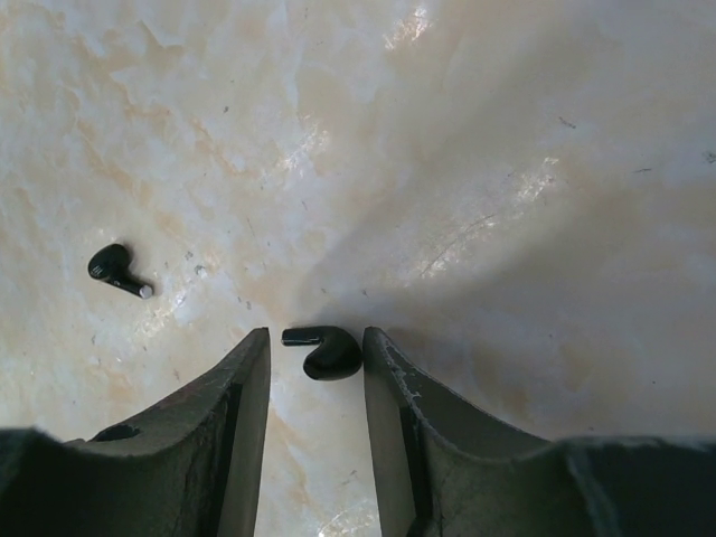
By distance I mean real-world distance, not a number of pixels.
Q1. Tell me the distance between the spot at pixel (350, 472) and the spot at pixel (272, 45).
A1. Estimated: 0.145 m.

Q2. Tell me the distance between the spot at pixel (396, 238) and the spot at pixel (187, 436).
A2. Estimated: 0.090 m.

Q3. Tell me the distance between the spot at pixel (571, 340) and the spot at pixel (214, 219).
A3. Estimated: 0.126 m.

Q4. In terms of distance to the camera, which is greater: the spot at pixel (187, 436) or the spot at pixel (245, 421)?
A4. My answer is the spot at pixel (245, 421).

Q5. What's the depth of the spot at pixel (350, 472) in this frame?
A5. The spot at pixel (350, 472) sits about 0.164 m away.

